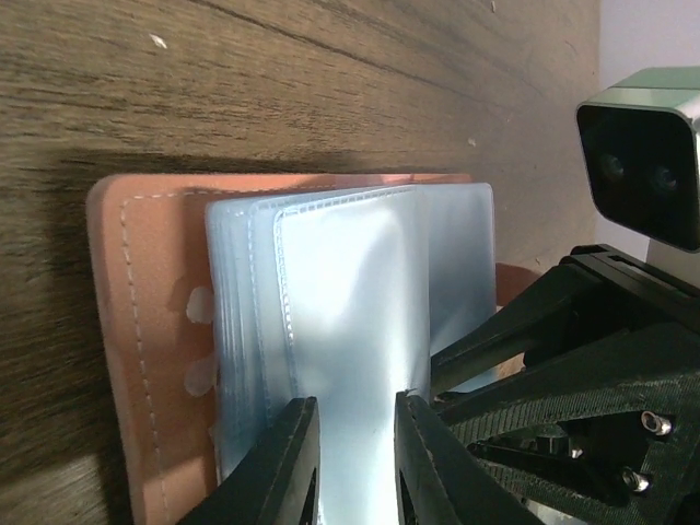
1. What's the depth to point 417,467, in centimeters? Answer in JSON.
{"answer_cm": 7.1}
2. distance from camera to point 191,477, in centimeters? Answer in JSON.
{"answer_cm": 7.9}
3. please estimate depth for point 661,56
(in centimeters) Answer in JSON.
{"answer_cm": 55.3}
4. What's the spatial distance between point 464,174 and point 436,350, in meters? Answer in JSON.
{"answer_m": 0.079}
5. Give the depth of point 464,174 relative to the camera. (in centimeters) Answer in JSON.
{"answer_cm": 18.1}
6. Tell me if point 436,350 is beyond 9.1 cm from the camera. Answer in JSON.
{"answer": true}
